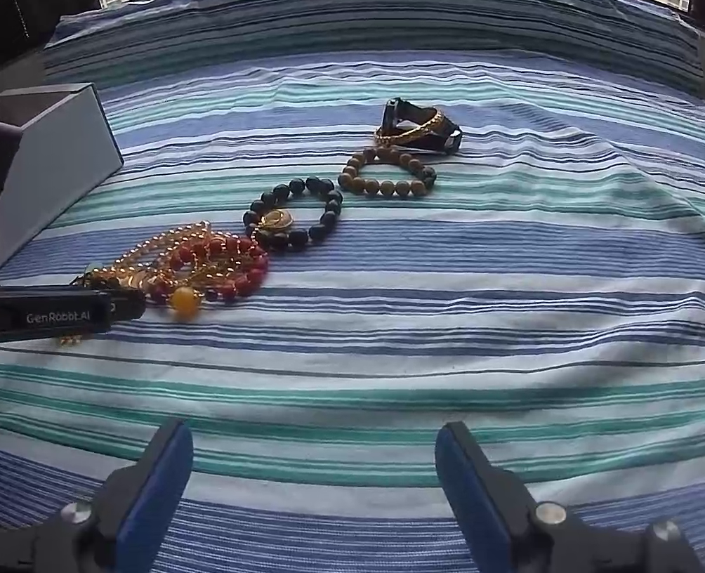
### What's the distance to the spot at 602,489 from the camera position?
Approx. 16.4 cm.

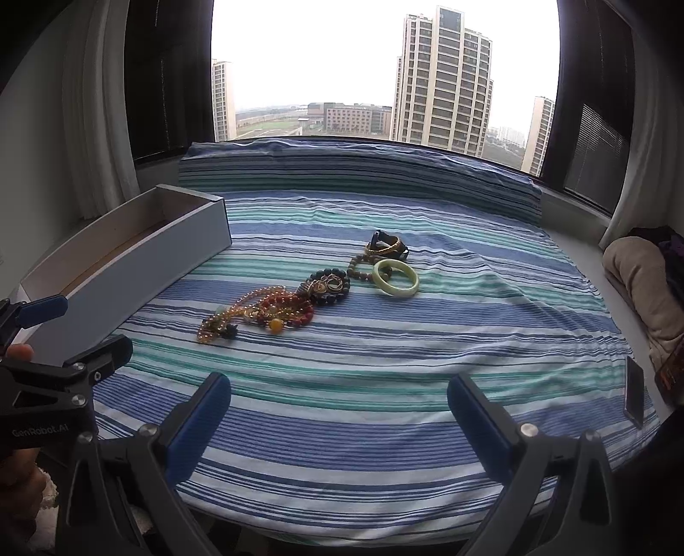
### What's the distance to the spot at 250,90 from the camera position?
Approx. 66.6 cm.

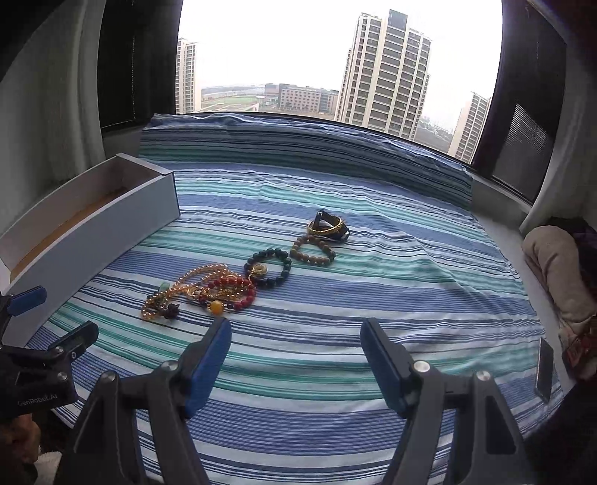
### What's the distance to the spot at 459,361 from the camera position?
Approx. 25.1 cm.

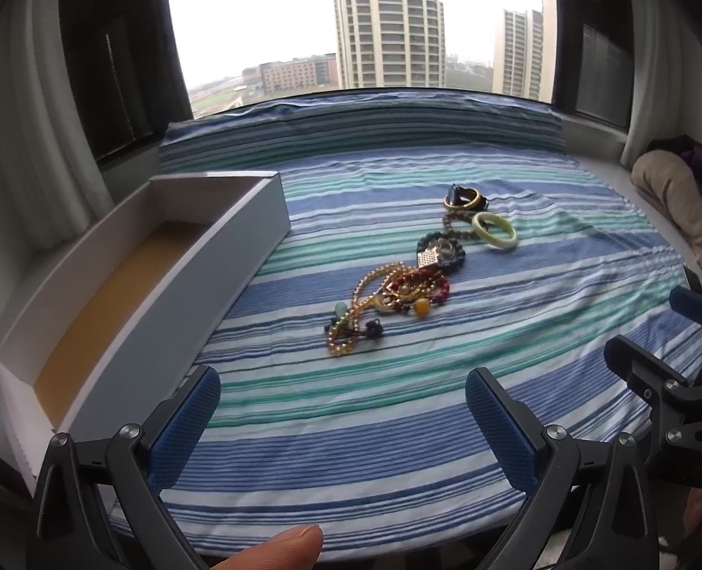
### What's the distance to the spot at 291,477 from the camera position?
Approx. 20.5 cm.

